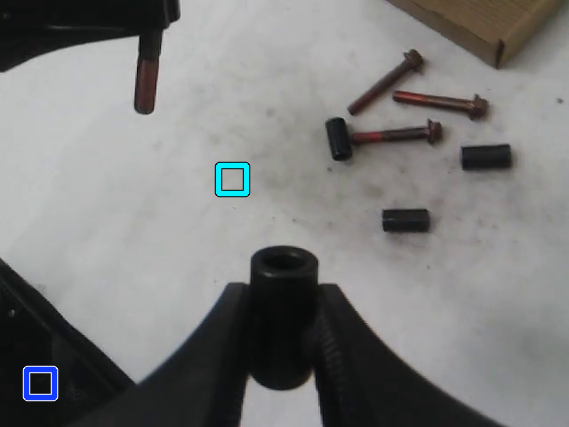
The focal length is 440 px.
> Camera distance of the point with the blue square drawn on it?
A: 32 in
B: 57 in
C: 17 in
C
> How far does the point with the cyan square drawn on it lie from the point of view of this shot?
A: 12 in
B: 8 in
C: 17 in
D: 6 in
C
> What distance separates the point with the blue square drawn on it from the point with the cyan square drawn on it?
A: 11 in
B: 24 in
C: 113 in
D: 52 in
A
